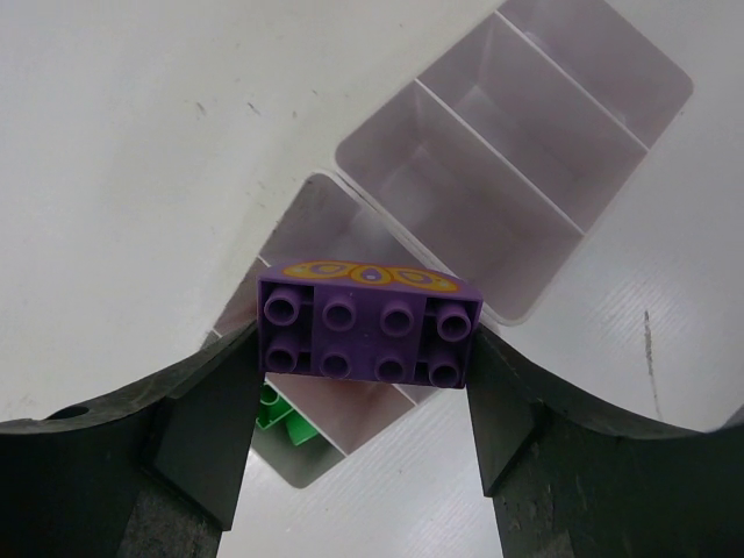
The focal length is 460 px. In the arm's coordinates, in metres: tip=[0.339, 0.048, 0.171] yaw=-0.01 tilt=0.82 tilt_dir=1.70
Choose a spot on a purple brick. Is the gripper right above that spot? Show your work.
Purple brick: pixel (350, 320)
Going straight down, the gripper lands at: (364, 334)
Offset right in the image ≈ 0.001 m
Offset up in the image ≈ 0.008 m
Image right, in the arm's axes = (cos(yaw), sin(yaw)) = (cos(-0.01), sin(-0.01)) = (1.000, -0.010)
Image up, in the arm's axes = (-sin(yaw), cos(yaw)) = (0.010, 1.000)
Move = offset right · image right + offset up · image up = 0.001 · (1.000, -0.010) + 0.008 · (0.010, 1.000) = (0.001, 0.008) m
Goal = tip + move = (0.339, 0.048) + (0.001, 0.008) = (0.340, 0.056) m
Distance to move = √(0.001² + 0.008²) = 0.008 m
Lined up (within 0.02 m)? 0.008 < 0.02, so yes
